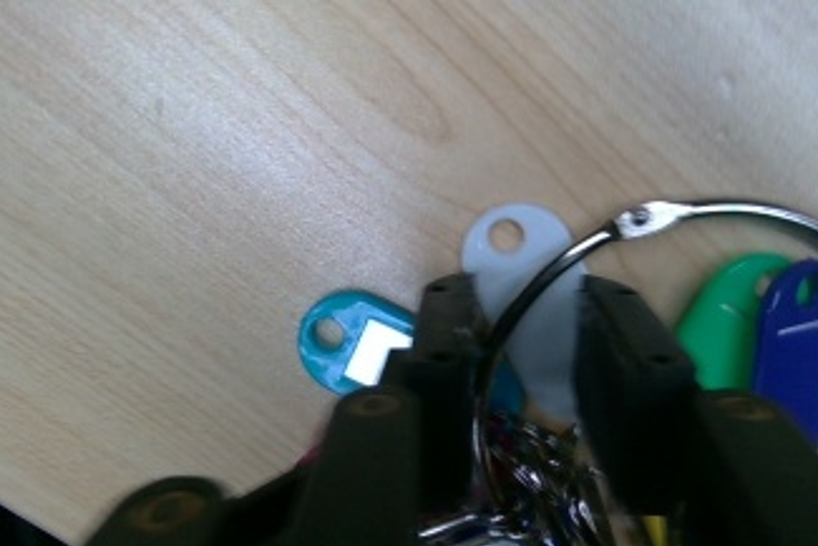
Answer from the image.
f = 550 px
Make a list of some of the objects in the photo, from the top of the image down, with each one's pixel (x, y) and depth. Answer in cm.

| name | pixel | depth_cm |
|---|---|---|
| green plastic key tag | [718, 330] | 10.4 |
| teal plastic key tag | [346, 340] | 11.3 |
| white plastic key tag | [542, 345] | 10.9 |

